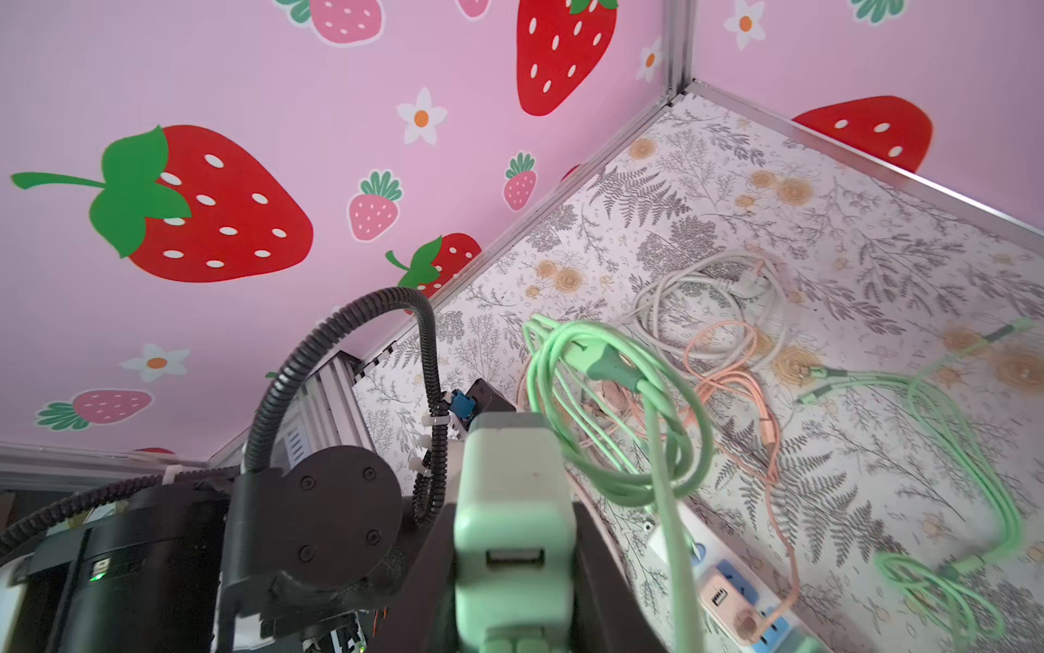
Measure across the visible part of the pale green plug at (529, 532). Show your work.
Physical size ≈ 2.5 cm
Edges: (453, 532), (576, 532)
Apparent size = 576 − 453 = 123 px
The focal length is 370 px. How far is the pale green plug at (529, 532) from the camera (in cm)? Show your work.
Distance from the camera = focal length × physical size ÷ apparent size = 370 × 2.5 ÷ 123 = 7.5 cm
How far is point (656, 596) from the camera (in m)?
0.353
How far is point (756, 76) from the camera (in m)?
0.531
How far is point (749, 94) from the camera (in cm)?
55.5
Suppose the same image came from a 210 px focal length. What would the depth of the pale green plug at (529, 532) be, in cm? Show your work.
Distance from the camera = focal length × physical size ÷ apparent size = 210 × 2.5 ÷ 123 = 4.3 cm
